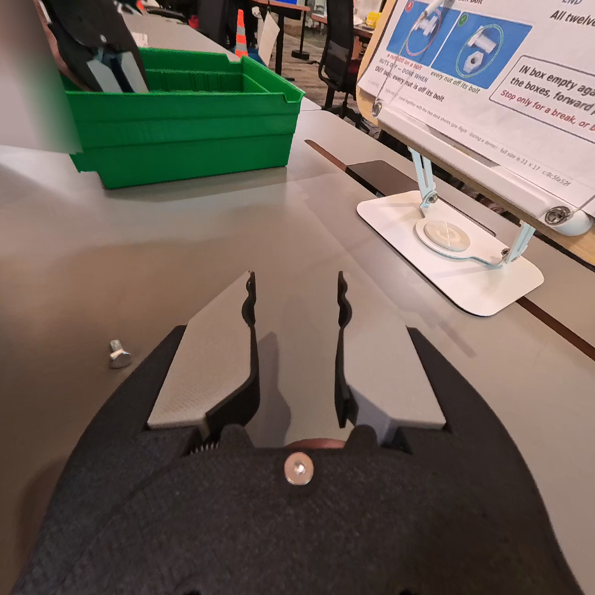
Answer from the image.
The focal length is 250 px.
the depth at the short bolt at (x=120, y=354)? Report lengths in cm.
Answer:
It's roughly 18.2 cm from the lens.
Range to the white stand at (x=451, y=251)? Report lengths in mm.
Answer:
It's about 324 mm away.
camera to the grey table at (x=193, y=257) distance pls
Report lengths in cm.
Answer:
Roughly 26.7 cm.
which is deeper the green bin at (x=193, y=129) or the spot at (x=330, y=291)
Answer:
The green bin at (x=193, y=129), it's more distant.
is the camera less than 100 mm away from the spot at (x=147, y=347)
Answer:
Nope.
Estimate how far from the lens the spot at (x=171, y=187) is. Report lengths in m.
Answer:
0.341 m.
